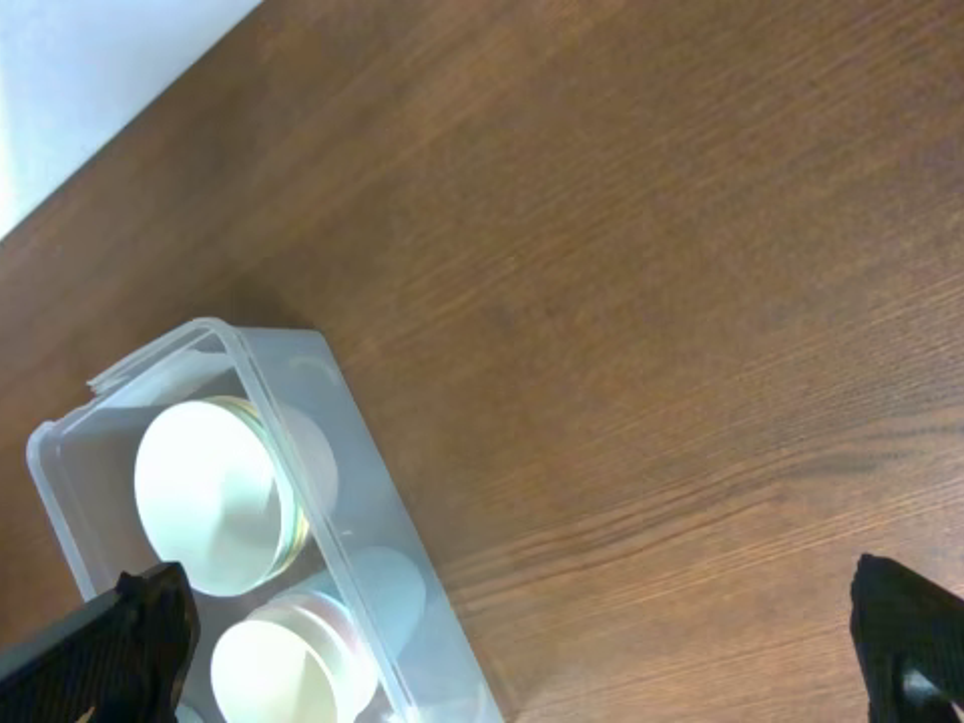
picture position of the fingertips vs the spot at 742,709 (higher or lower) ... Higher
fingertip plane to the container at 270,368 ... 254 mm
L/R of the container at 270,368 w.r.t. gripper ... Left
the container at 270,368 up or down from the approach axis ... Down
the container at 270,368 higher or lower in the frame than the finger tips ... Higher
